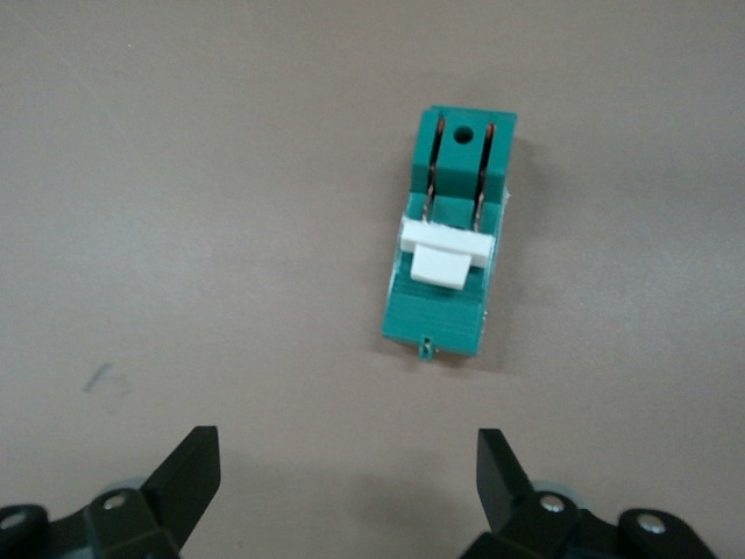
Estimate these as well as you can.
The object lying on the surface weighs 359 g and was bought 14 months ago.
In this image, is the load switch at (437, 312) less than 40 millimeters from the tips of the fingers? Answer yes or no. No
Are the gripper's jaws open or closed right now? Open
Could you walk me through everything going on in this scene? A teal block-shaped device with a white piece across it and two dark slots lies on a plain greyish-beige surface. Two black gripper fingers with metal screws reach in from the bottom corners. The rest of the surface is empty apart from a faint smudge and some soft shadows.
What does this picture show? It shows a teal and white device, which looks like an electrical switch, lying on a plain surface in front of two black gripper fingers.
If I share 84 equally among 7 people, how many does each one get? Each person gets 12.
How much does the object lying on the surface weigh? It weighs 359 g.
